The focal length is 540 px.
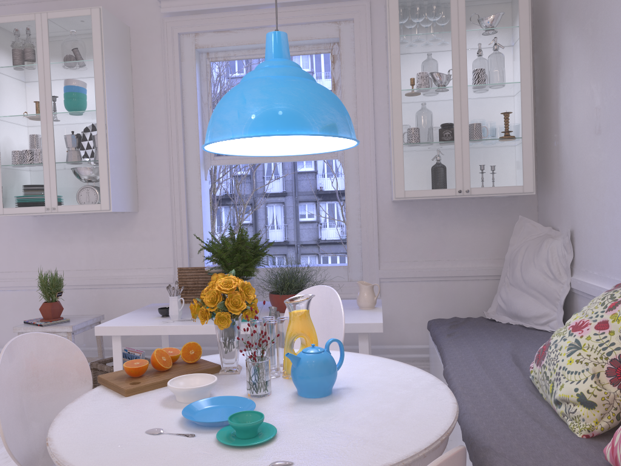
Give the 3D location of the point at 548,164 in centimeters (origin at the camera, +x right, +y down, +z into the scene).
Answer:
(145, -42, 327)

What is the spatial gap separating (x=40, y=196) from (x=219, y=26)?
1.67 meters

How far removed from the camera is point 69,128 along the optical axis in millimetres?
3477

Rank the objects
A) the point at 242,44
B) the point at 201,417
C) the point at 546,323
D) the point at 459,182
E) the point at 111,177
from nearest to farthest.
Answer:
1. the point at 201,417
2. the point at 546,323
3. the point at 459,182
4. the point at 111,177
5. the point at 242,44

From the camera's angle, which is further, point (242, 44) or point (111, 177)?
point (242, 44)

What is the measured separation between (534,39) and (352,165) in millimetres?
1415

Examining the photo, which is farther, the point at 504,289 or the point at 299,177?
the point at 299,177

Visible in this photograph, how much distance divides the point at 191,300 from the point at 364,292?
118cm

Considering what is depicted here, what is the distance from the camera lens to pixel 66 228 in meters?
3.93

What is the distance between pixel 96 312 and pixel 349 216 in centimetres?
196

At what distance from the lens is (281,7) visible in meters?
3.66

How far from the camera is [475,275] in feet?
11.7

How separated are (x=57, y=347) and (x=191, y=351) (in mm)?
436

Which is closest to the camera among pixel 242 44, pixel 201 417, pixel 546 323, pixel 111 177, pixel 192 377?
pixel 201 417

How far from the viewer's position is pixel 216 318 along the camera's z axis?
68.5 inches

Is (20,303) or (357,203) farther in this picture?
(20,303)

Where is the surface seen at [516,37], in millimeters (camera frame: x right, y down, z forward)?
(1198, -1134, 3120)

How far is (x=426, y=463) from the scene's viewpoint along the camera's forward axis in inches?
49.4

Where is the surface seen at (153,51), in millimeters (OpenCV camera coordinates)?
(-1107, -1283, 3799)

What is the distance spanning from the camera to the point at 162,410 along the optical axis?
1511 millimetres

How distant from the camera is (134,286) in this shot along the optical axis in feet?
12.7

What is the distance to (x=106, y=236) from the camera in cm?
389

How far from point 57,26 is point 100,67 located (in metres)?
0.40
